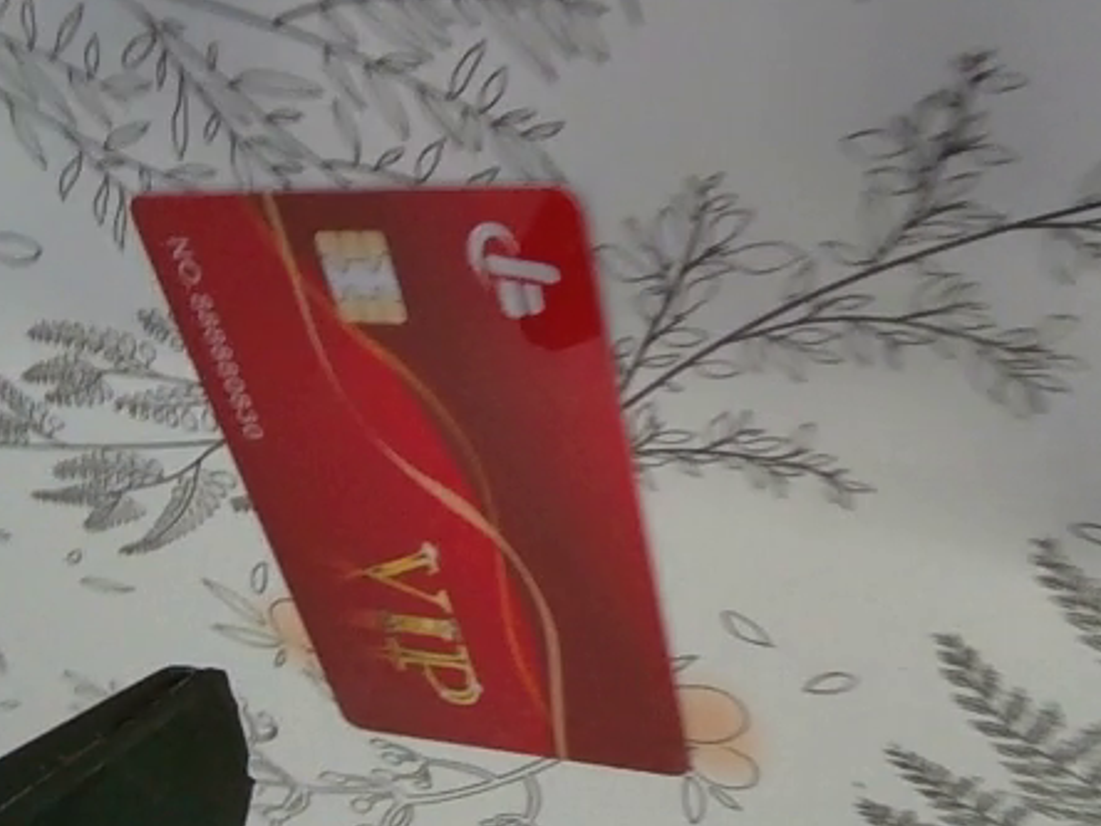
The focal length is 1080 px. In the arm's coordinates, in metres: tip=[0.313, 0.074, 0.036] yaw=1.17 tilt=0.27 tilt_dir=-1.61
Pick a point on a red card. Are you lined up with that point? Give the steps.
Red card: pixel (388, 313)
Going straight down, the gripper lands at: (786, 527)
Gap right in the picture ≈ -0.044 m
Gap up in the picture ≈ 0.022 m
Picture right, in the arm's axes = (cos(yaw), sin(yaw)) = (cos(1.17), sin(1.17)) = (0.390, 0.921)
Picture up, in the arm's axes = (-sin(yaw), cos(yaw)) = (-0.921, 0.390)
Move = gap right × picture right + gap up × picture up = -0.044 × (0.390, 0.921) + 0.022 × (-0.921, 0.390) = (-0.037, -0.032) m
Goal = tip + move = (0.313, 0.074) + (-0.037, -0.032) = (0.276, 0.042) m
Distance to move = √((-0.037)² + (-0.032)²) = 0.049 m
Lined up (within 0.02 m)? 0.049 ≥ 0.02, so no
